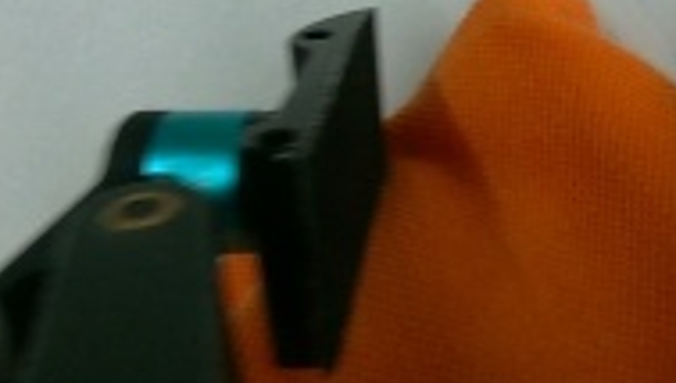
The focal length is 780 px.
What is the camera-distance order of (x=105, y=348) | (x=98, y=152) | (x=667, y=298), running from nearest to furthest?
(x=105, y=348) < (x=667, y=298) < (x=98, y=152)

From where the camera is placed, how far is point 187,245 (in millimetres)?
68

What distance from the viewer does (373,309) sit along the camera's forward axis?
0.096 metres

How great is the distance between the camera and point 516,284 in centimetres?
9.1

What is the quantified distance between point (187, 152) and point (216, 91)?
0.149 ft

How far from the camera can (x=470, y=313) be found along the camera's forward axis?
9.2 centimetres

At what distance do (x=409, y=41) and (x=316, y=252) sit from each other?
55 mm

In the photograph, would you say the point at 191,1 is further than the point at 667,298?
Yes

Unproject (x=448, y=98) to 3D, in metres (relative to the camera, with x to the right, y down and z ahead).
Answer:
(0.014, -0.012, 0.098)

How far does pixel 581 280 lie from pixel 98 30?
9.3cm

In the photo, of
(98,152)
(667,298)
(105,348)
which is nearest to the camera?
(105,348)

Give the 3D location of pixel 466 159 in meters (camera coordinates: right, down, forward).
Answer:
(0.016, -0.004, 0.097)

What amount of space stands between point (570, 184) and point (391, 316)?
0.026 metres

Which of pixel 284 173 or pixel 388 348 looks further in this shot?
pixel 388 348

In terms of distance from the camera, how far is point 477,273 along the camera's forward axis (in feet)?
0.304

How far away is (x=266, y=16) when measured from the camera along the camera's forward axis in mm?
130

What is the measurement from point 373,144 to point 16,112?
0.229 ft

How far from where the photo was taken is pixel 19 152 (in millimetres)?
136

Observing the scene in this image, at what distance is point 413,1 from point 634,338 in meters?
0.064

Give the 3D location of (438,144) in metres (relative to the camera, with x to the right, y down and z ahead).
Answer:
(0.013, -0.006, 0.100)

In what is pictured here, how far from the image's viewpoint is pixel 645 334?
0.277 feet

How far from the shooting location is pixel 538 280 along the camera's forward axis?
9.0 centimetres
